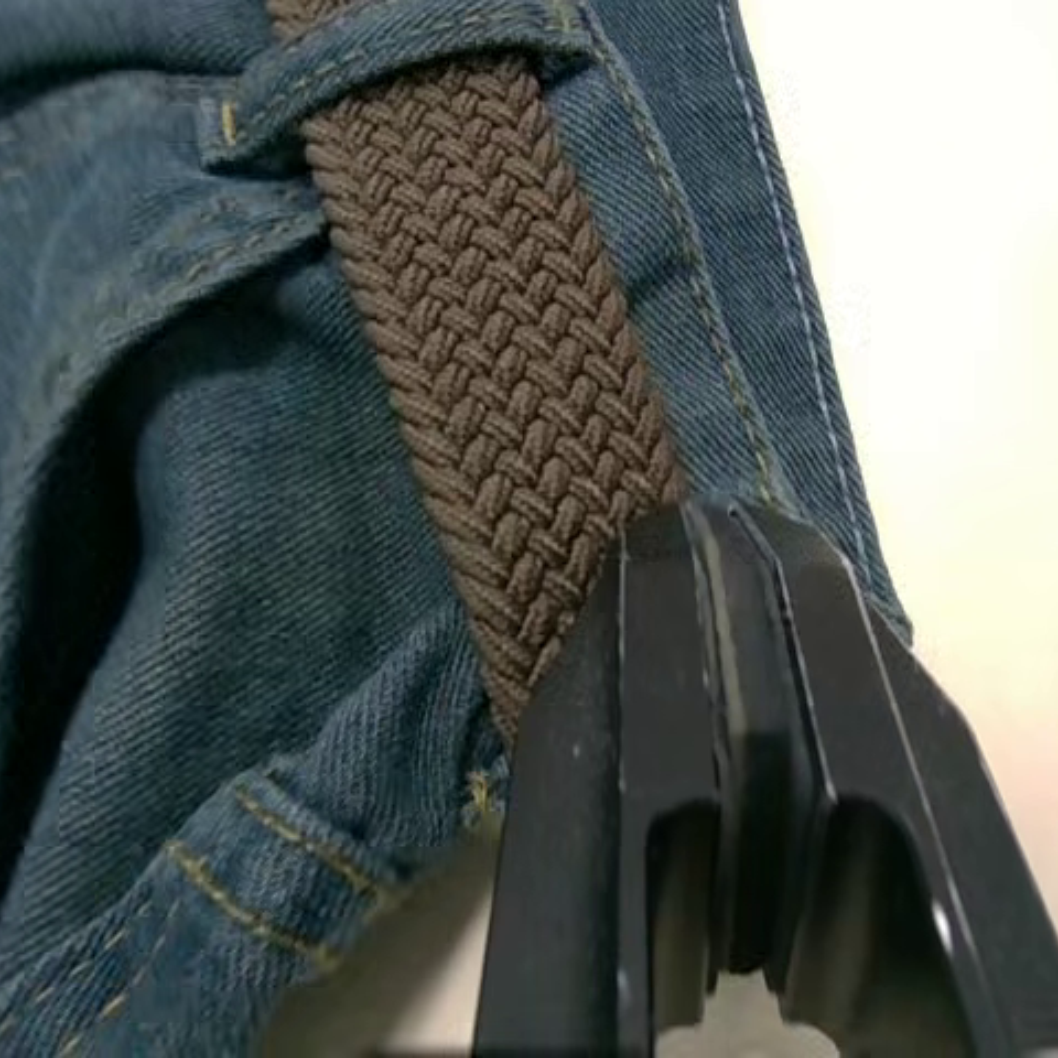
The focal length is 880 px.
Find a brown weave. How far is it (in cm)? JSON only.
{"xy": [474, 265], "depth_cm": 9.9}
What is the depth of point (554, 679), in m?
0.066
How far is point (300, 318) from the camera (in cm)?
10.3
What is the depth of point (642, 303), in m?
0.109
